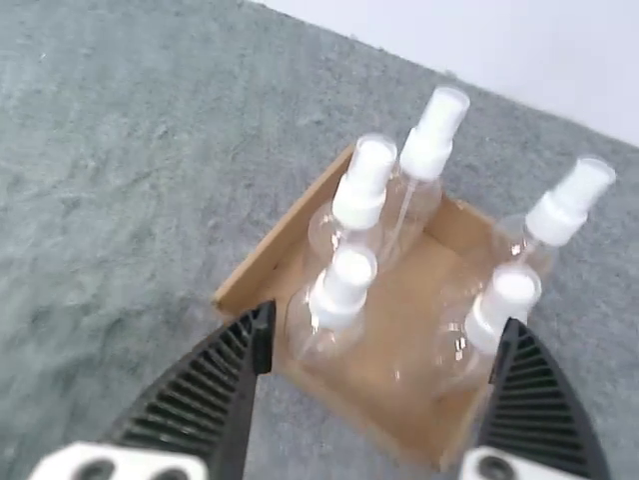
In camera coordinates, the point at (227, 421) has a depth of 8.5 cm.
Between the point at (612, 231) and the point at (345, 462), the one that lies farther from the camera is the point at (612, 231).
The camera's distance to the point at (207, 197) is greater than its distance to the point at (115, 306) by 6.3 cm.
The point at (80, 208) lies at roughly 36.0 cm from the camera.
Going straight from the point at (147, 370) to the point at (115, 306) covers 5.3 cm.
